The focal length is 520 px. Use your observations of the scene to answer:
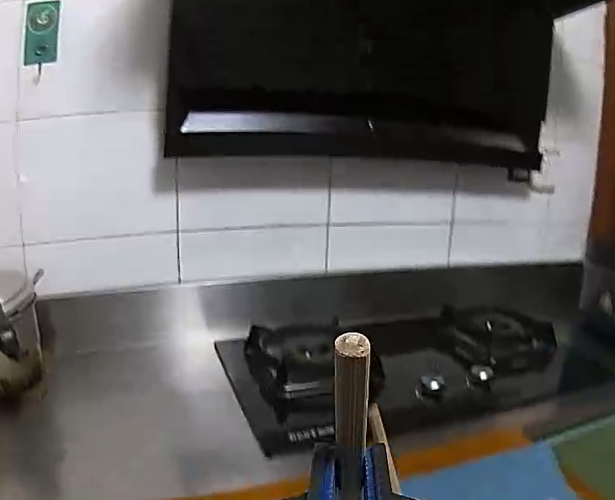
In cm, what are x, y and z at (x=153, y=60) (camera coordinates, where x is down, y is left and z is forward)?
(-38.2, 30.6, 95.2)

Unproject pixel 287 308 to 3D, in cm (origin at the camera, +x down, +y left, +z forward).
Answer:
(12.7, 4.4, 113.5)

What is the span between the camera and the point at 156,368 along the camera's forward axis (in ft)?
3.071

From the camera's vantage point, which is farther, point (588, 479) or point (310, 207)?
point (310, 207)

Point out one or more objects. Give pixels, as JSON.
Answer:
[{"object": "chopstick", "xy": [350, 390]}]

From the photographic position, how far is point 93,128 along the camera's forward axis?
0.945m

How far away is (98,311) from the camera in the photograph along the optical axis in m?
1.003

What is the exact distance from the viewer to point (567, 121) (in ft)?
4.293

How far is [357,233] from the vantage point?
118.1cm

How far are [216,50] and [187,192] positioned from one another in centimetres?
29.3

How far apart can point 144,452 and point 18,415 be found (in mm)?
261

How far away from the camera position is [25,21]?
2.775 feet

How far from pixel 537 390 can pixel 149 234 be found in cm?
82.2

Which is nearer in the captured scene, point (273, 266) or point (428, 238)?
point (273, 266)

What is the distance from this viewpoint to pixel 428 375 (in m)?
0.864

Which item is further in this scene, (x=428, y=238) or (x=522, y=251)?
(x=522, y=251)

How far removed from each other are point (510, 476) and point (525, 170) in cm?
94.6

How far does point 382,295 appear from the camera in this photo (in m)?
1.203
